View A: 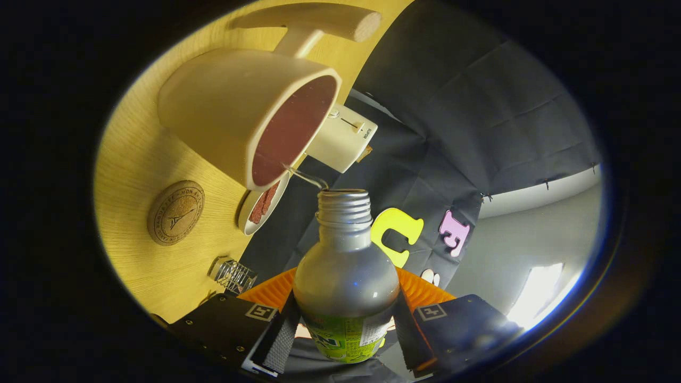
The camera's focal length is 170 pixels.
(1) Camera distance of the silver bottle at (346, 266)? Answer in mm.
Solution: 81
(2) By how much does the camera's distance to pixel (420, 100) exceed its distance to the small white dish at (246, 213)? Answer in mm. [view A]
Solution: 397
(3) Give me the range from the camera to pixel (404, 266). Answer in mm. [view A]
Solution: 772
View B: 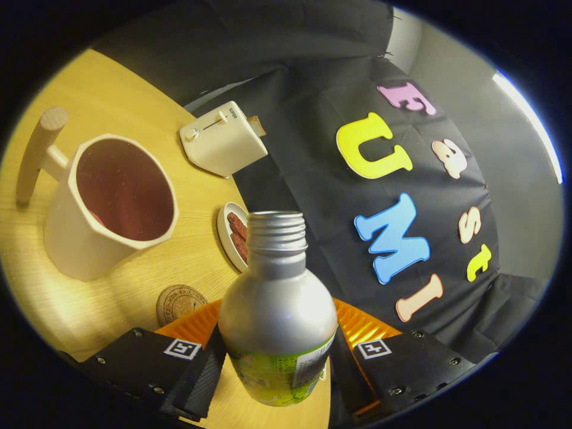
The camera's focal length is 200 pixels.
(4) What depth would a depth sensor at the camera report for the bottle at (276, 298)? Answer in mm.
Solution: 78
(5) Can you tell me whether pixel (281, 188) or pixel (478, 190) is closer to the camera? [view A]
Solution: pixel (281, 188)
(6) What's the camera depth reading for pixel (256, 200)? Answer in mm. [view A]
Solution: 269
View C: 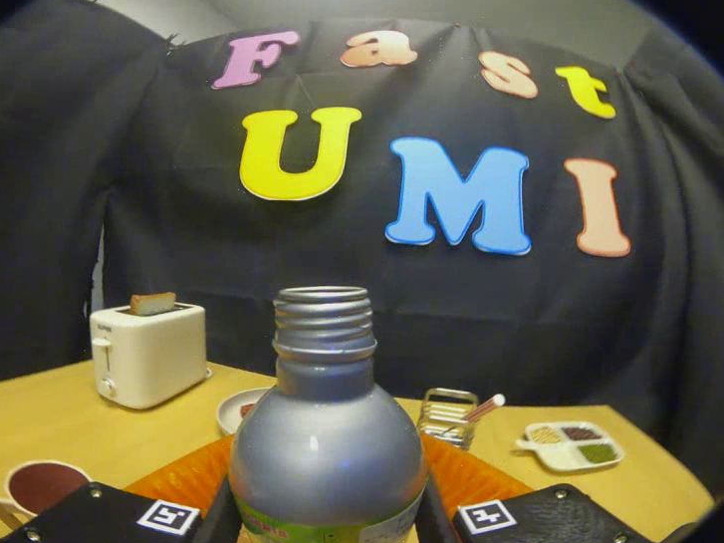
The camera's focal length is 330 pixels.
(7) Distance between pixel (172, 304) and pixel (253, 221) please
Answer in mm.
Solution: 292
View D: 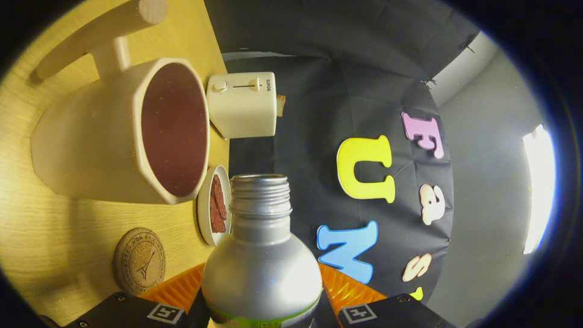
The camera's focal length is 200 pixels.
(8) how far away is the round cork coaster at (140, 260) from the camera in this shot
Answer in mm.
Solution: 112
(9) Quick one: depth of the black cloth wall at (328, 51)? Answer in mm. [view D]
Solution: 802
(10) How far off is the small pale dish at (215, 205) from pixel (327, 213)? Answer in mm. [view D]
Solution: 456
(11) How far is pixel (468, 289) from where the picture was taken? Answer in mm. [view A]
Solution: 1176
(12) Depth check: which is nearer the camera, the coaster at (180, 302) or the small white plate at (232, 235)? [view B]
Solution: coaster
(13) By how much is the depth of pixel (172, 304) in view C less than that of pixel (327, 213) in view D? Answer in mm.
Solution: 208
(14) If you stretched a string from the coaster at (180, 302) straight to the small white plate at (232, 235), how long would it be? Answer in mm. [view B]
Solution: 181
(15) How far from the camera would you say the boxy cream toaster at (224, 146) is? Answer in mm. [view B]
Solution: 360
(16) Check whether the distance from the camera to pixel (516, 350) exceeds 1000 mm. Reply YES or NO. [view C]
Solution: NO
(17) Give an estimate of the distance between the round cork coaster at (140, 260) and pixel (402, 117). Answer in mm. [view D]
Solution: 1077
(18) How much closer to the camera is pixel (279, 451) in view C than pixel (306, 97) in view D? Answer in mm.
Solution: 697
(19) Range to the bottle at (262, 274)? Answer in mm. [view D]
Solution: 71
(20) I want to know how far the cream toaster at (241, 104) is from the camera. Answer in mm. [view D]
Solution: 368
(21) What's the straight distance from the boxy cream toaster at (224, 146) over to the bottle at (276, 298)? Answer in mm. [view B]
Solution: 367
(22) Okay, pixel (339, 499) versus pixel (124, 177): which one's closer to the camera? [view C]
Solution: pixel (339, 499)
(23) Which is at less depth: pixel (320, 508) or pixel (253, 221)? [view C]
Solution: pixel (320, 508)
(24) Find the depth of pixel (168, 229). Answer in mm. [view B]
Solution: 88
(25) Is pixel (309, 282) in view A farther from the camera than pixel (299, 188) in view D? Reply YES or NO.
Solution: NO
